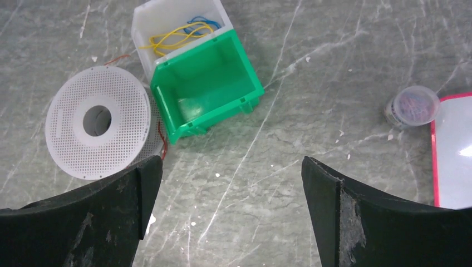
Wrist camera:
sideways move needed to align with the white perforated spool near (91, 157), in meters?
Looks like 0.244 meters left.
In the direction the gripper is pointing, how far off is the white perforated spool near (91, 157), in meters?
It's 0.144 meters.
